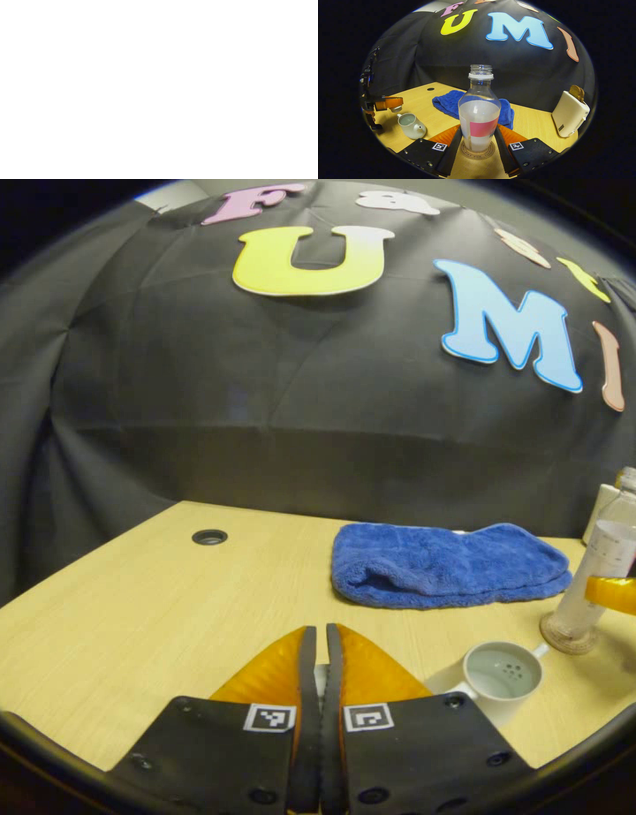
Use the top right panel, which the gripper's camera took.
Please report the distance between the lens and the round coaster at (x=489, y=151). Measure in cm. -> approx. 12.8 cm
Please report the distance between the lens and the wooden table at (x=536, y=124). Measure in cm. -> approx. 21.9 cm
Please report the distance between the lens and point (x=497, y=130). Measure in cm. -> approx. 11.1 cm
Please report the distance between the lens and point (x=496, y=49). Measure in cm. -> approx. 33.2 cm
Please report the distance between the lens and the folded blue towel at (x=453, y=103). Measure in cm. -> approx. 29.5 cm
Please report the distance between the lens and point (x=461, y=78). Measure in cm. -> approx. 49.4 cm
